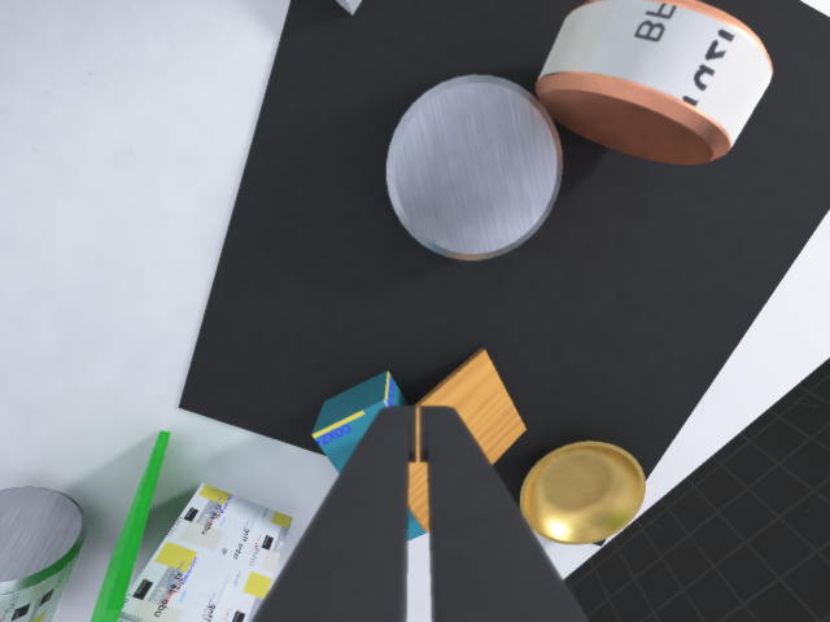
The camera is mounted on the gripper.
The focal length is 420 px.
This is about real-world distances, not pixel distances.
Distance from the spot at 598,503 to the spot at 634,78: 26.8 centimetres
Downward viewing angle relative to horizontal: 73°
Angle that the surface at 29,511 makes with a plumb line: 0°
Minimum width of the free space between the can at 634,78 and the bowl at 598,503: 16.6 centimetres
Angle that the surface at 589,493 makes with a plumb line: 90°
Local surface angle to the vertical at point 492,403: 57°
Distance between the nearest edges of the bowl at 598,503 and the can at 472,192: 13.4 centimetres
